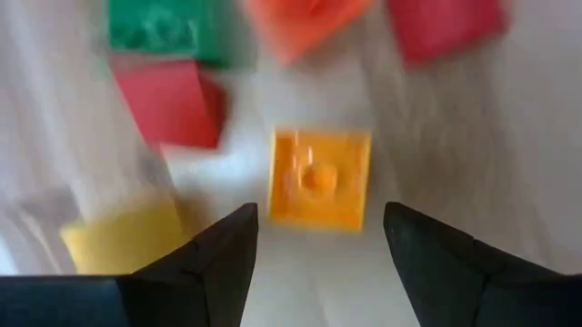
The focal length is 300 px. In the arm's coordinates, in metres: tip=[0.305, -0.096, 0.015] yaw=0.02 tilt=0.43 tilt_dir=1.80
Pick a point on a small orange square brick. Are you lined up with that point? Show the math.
Small orange square brick: at (317, 177)
Spot straight below the gripper: (321, 217)
Offset right in the image ≈ -0.001 m
Offset up in the image ≈ 0.014 m
Image right, in the arm's axes = (cos(yaw), sin(yaw)) = (cos(0.02), sin(0.02)) = (1.000, 0.020)
Image up, in the arm's axes = (-sin(yaw), cos(yaw)) = (-0.020, 1.000)
Move = offset right × image right + offset up × image up = -0.001 × (1.000, 0.020) + 0.014 × (-0.020, 1.000) = (-0.001, 0.014) m
Goal = tip + move = (0.305, -0.096) + (-0.001, 0.014) = (0.304, -0.082) m
Distance to move = √((-0.001)² + 0.014²) = 0.014 m
Lined up (within 0.02 m)? 0.014 < 0.02, so yes
